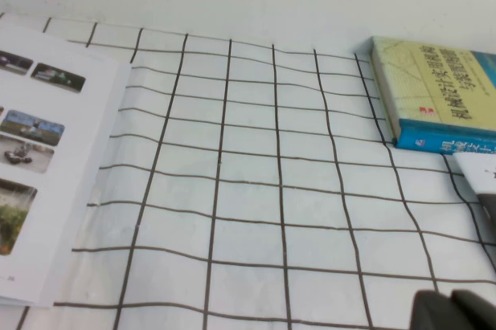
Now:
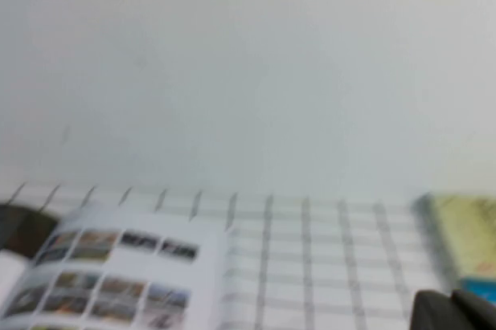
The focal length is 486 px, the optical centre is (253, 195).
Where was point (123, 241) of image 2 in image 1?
out of view
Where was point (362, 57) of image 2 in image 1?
out of view
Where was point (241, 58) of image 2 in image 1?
out of view
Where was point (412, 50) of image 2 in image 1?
out of view
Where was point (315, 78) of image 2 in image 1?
out of view
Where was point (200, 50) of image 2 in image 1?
out of view
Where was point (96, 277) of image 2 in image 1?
out of view
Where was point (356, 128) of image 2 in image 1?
out of view
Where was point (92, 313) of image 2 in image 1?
out of view
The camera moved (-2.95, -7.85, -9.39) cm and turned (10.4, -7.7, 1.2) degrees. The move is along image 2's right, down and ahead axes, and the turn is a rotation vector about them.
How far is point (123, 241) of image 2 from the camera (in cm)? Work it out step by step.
Same point in image 1: out of view, so can't triangulate
Depth by eye ≈ 53.6 cm
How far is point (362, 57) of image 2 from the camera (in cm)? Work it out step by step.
Same point in image 1: out of view, so can't triangulate
Depth by eye ≈ 55.1 cm
